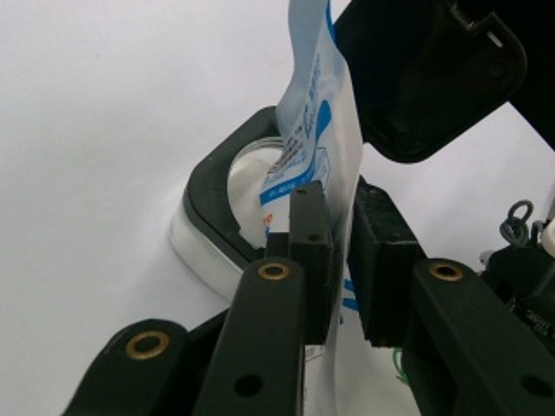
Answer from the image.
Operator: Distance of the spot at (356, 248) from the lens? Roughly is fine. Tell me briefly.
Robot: Somewhere near 4 inches.
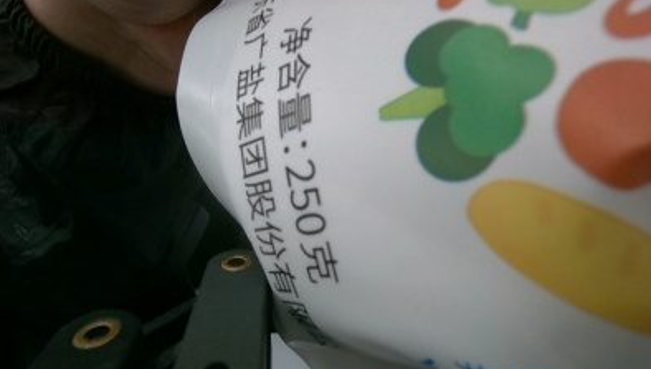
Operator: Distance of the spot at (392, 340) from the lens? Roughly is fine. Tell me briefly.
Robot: Somewhere near 3 inches.
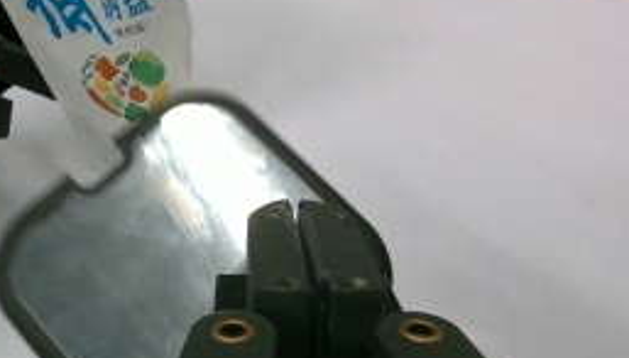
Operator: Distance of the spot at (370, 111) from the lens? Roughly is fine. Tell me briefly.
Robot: Somewhere near 12 inches.
